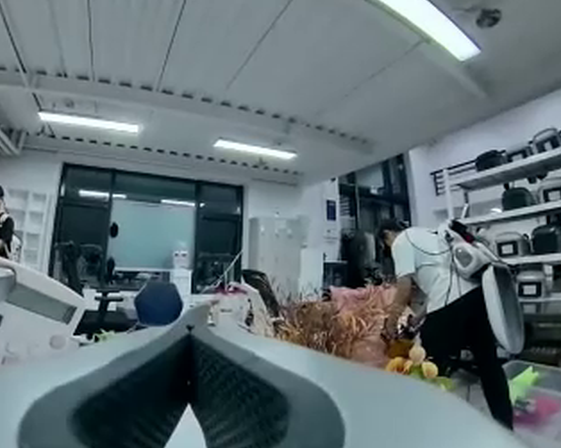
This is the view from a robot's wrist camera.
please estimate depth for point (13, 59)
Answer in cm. 145.9
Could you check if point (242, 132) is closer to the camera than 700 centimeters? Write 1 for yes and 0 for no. 1
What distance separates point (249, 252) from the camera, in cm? 475.0
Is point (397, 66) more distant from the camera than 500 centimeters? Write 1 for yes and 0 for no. 0
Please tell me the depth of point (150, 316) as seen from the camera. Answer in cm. 208.2
